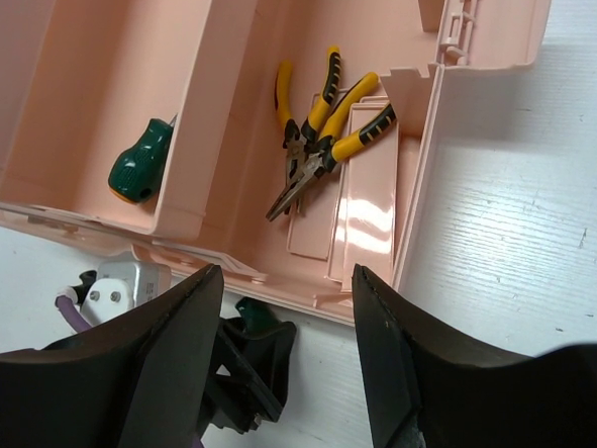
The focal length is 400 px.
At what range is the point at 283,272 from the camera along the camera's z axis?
371mm

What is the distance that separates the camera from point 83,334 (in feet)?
0.280

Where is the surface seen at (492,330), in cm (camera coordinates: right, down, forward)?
(14.8, 8.1, 29.6)

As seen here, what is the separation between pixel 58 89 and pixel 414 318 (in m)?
0.317

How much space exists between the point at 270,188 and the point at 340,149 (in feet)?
0.302

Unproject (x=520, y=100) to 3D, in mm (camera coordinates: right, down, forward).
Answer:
(181, -100, 319)

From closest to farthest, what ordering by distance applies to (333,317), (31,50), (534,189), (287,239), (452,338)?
(452,338) → (333,317) → (31,50) → (534,189) → (287,239)

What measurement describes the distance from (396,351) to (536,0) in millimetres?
247

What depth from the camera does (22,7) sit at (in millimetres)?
263

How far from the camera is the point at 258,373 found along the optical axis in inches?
11.65

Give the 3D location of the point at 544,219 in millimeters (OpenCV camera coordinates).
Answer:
(187, -3, 296)

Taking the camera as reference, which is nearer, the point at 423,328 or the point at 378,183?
the point at 423,328

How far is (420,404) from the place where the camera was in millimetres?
66

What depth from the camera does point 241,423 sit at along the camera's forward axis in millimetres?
276

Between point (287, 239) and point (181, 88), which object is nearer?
point (181, 88)

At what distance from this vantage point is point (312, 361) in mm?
349

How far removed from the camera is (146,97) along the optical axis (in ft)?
1.027

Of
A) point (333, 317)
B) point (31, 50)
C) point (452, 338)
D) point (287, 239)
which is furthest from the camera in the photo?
point (287, 239)

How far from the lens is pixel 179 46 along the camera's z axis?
1.011 ft

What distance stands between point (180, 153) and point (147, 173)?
4.1 cm

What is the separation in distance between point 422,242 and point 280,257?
131 mm

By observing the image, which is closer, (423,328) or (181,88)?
(423,328)

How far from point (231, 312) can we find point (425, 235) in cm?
20.1
